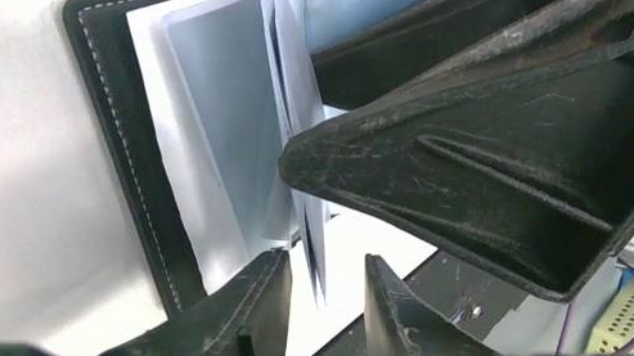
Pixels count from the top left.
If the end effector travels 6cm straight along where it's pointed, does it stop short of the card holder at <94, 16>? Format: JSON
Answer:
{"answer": false}
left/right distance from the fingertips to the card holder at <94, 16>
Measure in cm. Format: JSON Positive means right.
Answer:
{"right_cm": -5.6}
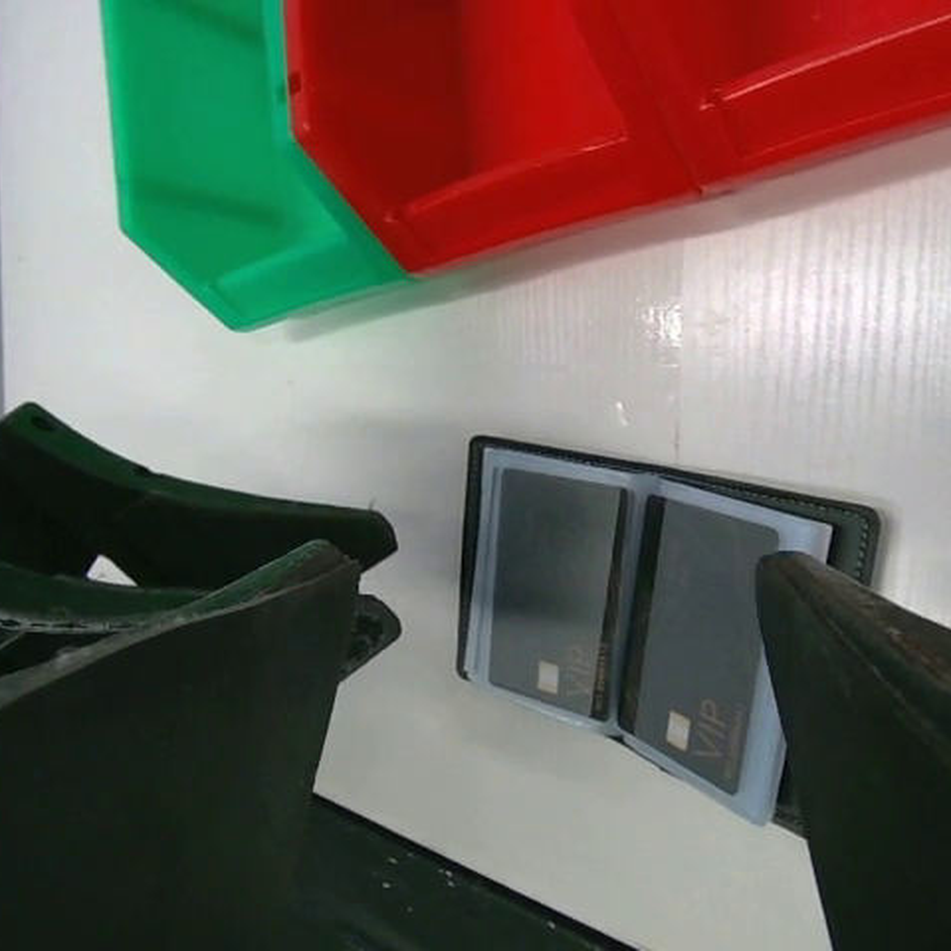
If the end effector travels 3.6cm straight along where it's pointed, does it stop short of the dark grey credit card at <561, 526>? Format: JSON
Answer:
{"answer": true}
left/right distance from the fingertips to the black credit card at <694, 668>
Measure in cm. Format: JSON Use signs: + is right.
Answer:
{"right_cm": 4.3}
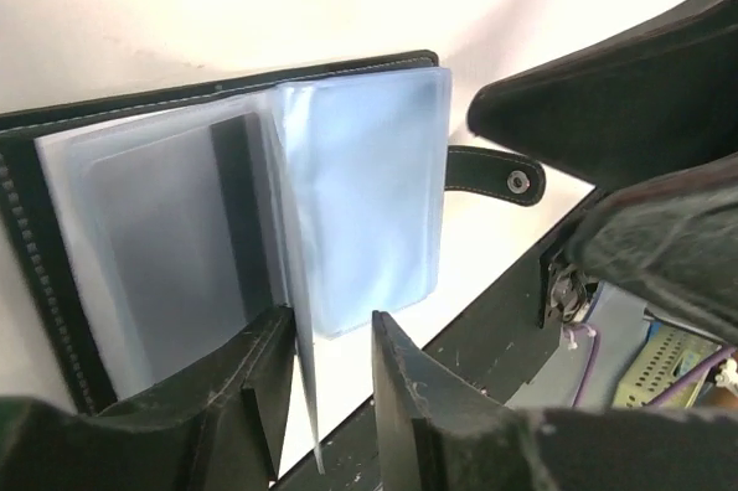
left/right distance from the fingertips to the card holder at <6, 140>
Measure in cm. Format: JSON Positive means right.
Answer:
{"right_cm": -6.9}
